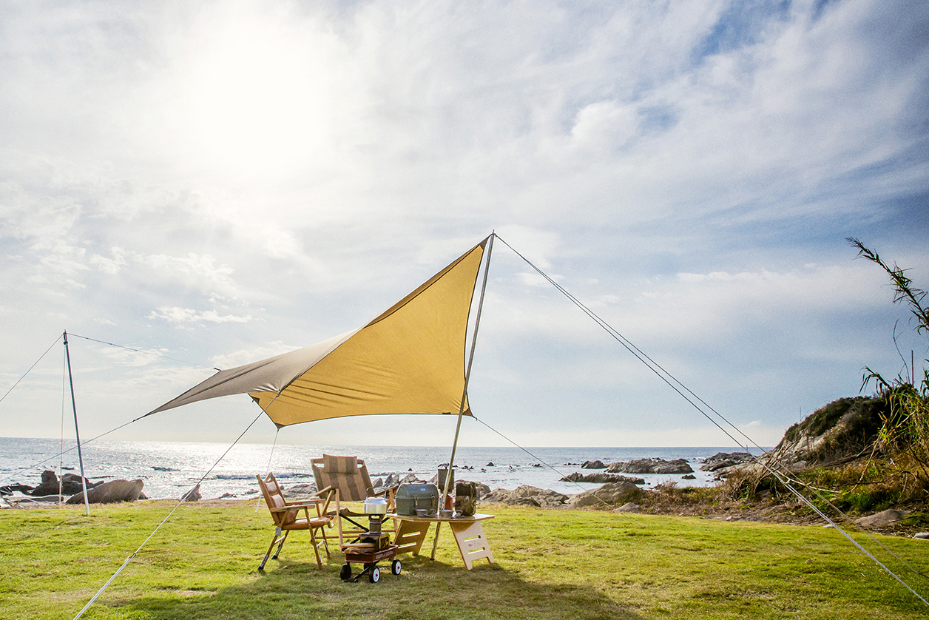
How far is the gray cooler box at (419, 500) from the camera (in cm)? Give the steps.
Opposite edges: (394, 499), (439, 499)
Physical size ≈ 35.6 cm
Apparent size = 439 - 394 = 45 px
Focal length ≈ 540 px
Depth = focal length · physical size / apparent size = 540 · 35.6 / 45 = 427.2 cm
